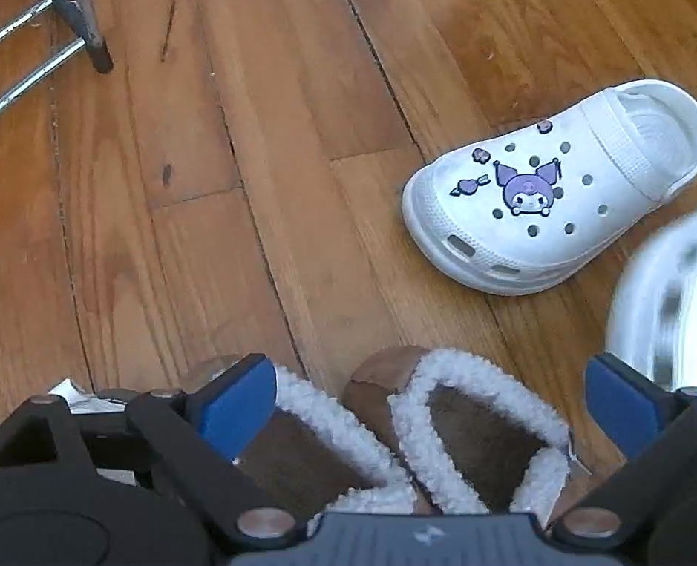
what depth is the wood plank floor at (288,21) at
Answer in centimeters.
It's 43.8 cm away.
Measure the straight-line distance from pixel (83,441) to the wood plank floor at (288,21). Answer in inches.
Roughly 16.9 in in a straight line.
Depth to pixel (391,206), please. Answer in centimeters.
Roughly 39.1 cm.
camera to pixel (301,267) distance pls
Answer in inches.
It's 14.5 in away.
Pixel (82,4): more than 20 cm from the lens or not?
yep
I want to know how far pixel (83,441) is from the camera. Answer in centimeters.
Its depth is about 8.9 cm.
